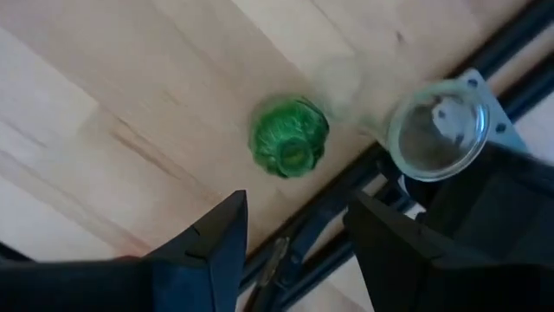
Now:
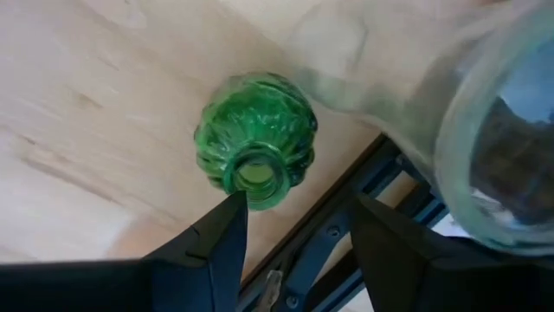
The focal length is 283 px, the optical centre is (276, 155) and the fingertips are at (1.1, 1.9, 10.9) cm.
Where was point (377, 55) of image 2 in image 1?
[369, 93]
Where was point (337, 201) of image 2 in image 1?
[334, 190]
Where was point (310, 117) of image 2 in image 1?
[325, 125]
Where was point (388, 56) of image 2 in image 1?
[375, 94]
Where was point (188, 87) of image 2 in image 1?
[242, 98]
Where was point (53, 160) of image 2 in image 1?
[132, 137]
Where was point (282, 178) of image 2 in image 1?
[309, 158]
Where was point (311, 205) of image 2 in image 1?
[315, 192]
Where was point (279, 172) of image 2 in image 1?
[307, 155]
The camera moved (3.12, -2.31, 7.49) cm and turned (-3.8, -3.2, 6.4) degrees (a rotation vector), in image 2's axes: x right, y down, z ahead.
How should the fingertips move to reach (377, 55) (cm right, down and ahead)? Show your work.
In image 1: (369, 93)
Lens distortion: small
Corrected for the turn = (369, 93) rotated by (3.8, 3.2, -6.4) degrees = (380, 60)
Shift in y = 60 - 55 = 5 px, too small to triangulate
Depth ~ 16.6 cm
Right of the camera ~ 6.0 cm
Down from the camera ~ -6.0 cm
Offset = (right, down, depth) - fingertips = (6.0, -6.0, 16.6) - (1.1, 1.9, 10.9) = (4.9, -7.9, 5.7) cm
Between the fingers? no
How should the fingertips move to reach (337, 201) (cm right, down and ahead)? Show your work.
In image 1: (334, 190)
Lens distortion: small
Corrected for the turn = (334, 190) rotated by (3.8, 3.2, -6.4) degrees = (353, 164)
Shift in y = 164 - 201 = -37 px
Pixels from centre = 164 - 155 = 9 px
Depth = (focal length * move down - pixels from centre * move ahead) / shift = (283 * (-2.31) - 9 * 7.49) / (-37) = (-653.73 - 67.41) / (-37) = -721.14 / (-37) = 19.5 cm
Right of the camera = (x - centre x) * depth / focal length = (337 - 276) * 19.5 / 283 = 4.2 cm
Down from the camera = (y - centre y) * depth / focal length = (201 - 155) * 19.5 / 283 = 3.2 cm
Offset = (right, down, depth) - fingertips = (4.2, 3.2, 19.5) - (1.1, 1.9, 10.9) = (3.1, 1.3, 8.6) cm
Between the fingers? no
